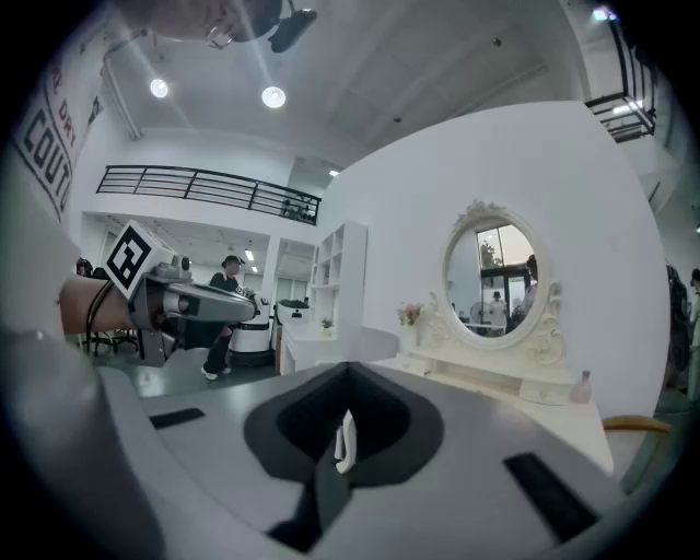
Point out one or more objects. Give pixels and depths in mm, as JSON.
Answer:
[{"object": "black-railed mezzanine", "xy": [208, 187], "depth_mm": 2386}]

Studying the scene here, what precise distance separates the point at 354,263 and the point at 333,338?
2.304 ft

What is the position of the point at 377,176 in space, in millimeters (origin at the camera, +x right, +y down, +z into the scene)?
(294, -1138, 1587)

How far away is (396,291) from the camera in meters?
1.15

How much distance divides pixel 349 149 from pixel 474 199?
161.55 inches

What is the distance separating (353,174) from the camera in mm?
2156

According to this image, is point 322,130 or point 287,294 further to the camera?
point 287,294

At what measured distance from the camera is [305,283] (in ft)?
16.58

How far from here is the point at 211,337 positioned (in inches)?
6.58

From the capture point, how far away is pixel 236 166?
9.303ft

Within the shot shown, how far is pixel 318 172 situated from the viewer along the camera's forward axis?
3966 mm

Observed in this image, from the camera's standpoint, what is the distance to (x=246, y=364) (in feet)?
6.63

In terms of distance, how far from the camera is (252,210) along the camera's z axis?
284.4 centimetres

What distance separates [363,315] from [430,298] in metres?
0.70

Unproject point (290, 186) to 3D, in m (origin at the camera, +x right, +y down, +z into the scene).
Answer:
(-1.494, -2.376, 3.623)

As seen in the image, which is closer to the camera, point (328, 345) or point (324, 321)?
point (328, 345)

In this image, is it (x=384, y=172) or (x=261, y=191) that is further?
(x=261, y=191)

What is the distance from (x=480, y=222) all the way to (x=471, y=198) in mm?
158
